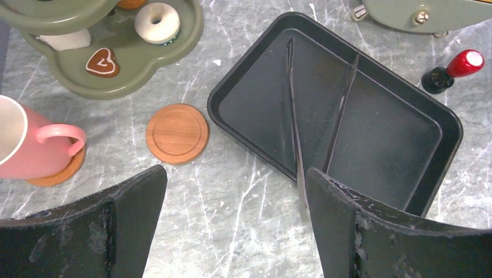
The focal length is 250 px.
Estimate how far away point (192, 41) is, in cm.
39.8
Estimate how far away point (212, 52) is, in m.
0.409
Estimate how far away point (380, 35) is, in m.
0.442
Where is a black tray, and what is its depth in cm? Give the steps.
Location: (397, 138)
Opposite edges: (241, 58), (437, 188)
Size in pixels = sqrt((437 - 241)**2 + (188 - 58)**2) = 235 px
Real size ~ 34.1 cm
Depth = focal length * real size / size in pixels = 250 * 34.1 / 235 = 36.3 cm
